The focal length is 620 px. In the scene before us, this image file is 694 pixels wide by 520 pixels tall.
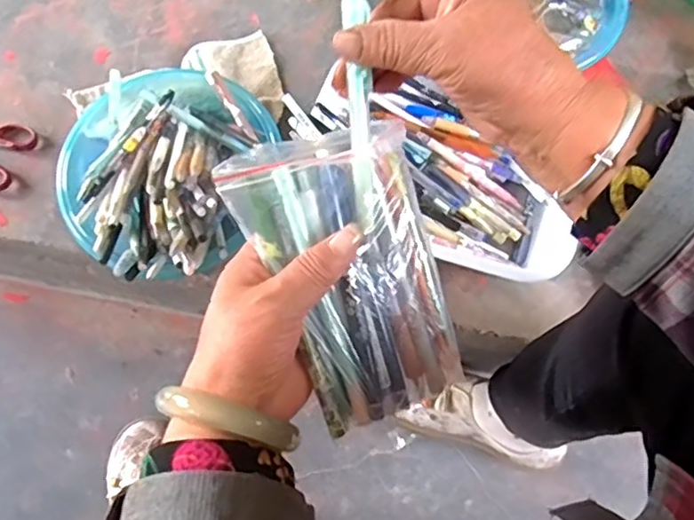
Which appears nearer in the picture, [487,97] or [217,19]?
[487,97]

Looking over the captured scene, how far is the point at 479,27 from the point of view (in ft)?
0.912

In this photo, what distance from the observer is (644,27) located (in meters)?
0.765

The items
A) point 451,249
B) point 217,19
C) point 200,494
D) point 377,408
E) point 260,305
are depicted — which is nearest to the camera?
point 200,494

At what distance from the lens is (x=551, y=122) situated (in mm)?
284

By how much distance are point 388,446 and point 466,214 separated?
313 mm

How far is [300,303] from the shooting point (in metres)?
0.302

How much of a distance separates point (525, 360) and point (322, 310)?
14.58 inches

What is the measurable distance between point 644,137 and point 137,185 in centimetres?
47.8

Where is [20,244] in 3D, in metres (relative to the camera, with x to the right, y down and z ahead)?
(-0.370, -0.018, 0.701)

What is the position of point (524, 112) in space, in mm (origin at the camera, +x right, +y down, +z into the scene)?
(82, -68, 285)

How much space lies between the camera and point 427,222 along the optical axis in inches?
24.30

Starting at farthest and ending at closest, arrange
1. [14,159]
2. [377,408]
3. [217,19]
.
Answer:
[217,19] → [14,159] → [377,408]

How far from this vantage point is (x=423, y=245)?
0.346 meters

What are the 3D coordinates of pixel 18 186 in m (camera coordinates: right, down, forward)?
(-0.373, -0.083, 0.700)

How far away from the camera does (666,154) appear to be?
27.9 cm

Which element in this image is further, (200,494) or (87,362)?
(87,362)

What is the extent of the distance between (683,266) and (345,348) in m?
0.170

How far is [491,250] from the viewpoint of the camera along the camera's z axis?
2.077ft

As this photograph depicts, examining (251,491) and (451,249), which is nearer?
(251,491)

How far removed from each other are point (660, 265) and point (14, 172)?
67.9 cm

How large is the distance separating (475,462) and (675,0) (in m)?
0.643

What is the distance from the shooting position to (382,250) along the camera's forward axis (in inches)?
13.46
